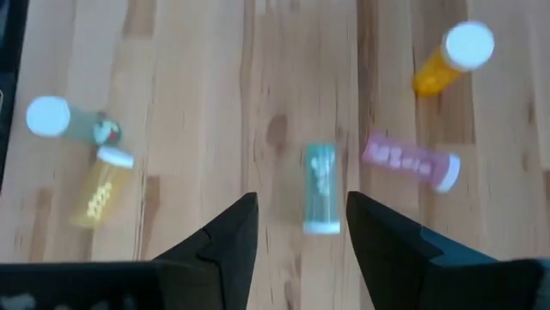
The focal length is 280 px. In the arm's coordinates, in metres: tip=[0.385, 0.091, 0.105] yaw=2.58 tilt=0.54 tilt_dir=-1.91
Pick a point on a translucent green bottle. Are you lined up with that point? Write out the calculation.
Translucent green bottle: pixel (321, 219)
Spot straight below the gripper: (313, 202)
Gap right in the image ≈ 0.007 m
Gap up in the image ≈ -0.012 m
Image right, in the arm's axes = (cos(yaw), sin(yaw)) = (cos(2.58), sin(2.58)) = (-0.846, 0.533)
Image up, in the arm's axes = (-sin(yaw), cos(yaw)) = (-0.533, -0.846)
Move = gap right × image right + gap up × image up = 0.007 × (-0.846, 0.533) + (-0.012) × (-0.533, -0.846) = (0.000, 0.014) m
Goal = tip + move = (0.385, 0.091) + (0.000, 0.014) = (0.385, 0.105) m
Distance to move = √(0.000² + 0.014²) = 0.014 m
Lined up (within 0.02 m)? 0.014 < 0.02, so yes
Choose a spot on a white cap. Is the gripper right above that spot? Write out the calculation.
White cap: pixel (468, 40)
Spot straight below the gripper: (313, 202)
Gap right in the image ≈ 0.093 m
Gap up in the image ≈ 0.093 m
Image right, in the arm's axes = (cos(yaw), sin(yaw)) = (cos(2.58), sin(2.58)) = (-0.846, 0.533)
Image up, in the arm's axes = (-sin(yaw), cos(yaw)) = (-0.533, -0.846)
Move = gap right × image right + gap up × image up = 0.093 × (-0.846, 0.533) + 0.093 × (-0.533, -0.846) = (-0.128, -0.029) m
Goal = tip + move = (0.385, 0.091) + (-0.128, -0.029) = (0.257, 0.062) m
Distance to move = √((-0.128)² + (-0.029)²) = 0.131 m
Lined up (within 0.02 m)? 0.131 ≥ 0.02, so no
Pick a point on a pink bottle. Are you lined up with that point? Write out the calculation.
Pink bottle: pixel (434, 166)
Spot straight below the gripper: (313, 202)
Gap right in the image ≈ 0.091 m
Gap up in the image ≈ 0.026 m
Image right, in the arm's axes = (cos(yaw), sin(yaw)) = (cos(2.58), sin(2.58)) = (-0.846, 0.533)
Image up, in the arm's axes = (-sin(yaw), cos(yaw)) = (-0.533, -0.846)
Move = gap right × image right + gap up × image up = 0.091 × (-0.846, 0.533) + 0.026 × (-0.533, -0.846) = (-0.091, 0.027) m
Goal = tip + move = (0.385, 0.091) + (-0.091, 0.027) = (0.294, 0.118) m
Distance to move = √((-0.091)² + 0.027²) = 0.095 m
Lined up (within 0.02 m)? 0.095 ≥ 0.02, so no
